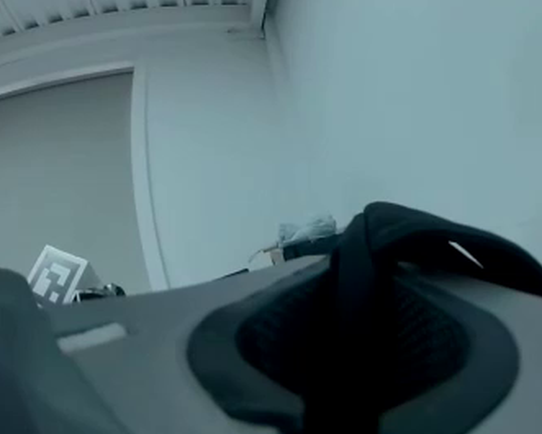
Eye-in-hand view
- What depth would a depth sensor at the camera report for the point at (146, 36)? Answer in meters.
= 1.59
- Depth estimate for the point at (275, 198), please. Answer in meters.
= 1.54
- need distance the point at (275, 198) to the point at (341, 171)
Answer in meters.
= 0.54
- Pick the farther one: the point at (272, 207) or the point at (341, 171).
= point at (272, 207)
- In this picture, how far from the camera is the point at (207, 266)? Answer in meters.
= 1.48
